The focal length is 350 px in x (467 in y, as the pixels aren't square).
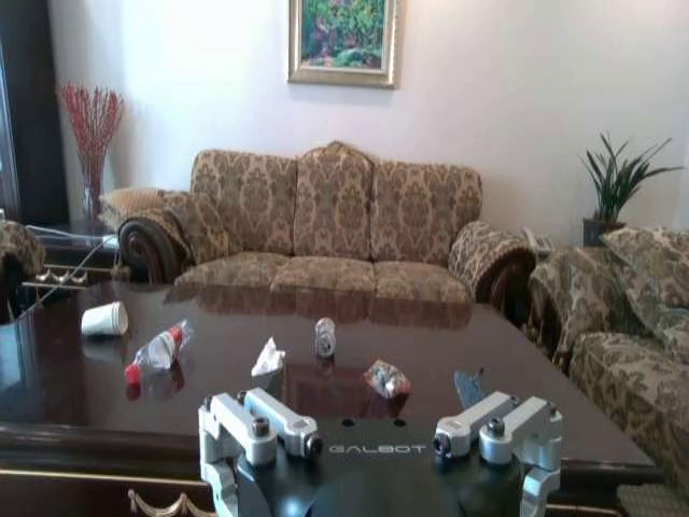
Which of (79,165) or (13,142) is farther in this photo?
(79,165)

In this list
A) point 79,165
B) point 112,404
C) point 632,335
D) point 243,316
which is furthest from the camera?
point 79,165

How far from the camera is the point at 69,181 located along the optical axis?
284.0 centimetres

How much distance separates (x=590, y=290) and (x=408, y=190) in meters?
1.217

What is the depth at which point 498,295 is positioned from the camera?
6.259 feet

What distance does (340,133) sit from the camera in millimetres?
2737

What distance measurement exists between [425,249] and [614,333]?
1187 millimetres

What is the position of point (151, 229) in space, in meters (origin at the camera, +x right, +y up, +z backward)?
(-1.104, 0.143, -1.946)

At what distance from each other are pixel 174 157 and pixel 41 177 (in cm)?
94.8

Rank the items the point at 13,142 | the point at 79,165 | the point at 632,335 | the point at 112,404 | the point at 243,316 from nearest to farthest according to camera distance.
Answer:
the point at 112,404, the point at 243,316, the point at 632,335, the point at 13,142, the point at 79,165

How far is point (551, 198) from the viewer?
8.993 ft

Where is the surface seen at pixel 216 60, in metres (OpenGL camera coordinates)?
(-1.017, 1.173, -2.684)

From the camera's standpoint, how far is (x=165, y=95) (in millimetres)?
2731

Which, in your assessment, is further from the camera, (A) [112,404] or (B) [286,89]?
(B) [286,89]

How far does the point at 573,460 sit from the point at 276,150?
2495 mm

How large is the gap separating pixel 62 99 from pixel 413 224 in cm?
283.3

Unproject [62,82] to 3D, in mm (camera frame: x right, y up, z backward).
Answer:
(-2259, 1074, -2743)

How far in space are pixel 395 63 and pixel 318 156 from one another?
0.804 m

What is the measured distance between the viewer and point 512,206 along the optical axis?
276.1 centimetres

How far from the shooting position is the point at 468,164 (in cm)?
273.0

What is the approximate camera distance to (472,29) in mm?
2598

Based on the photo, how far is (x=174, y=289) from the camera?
4.939 ft
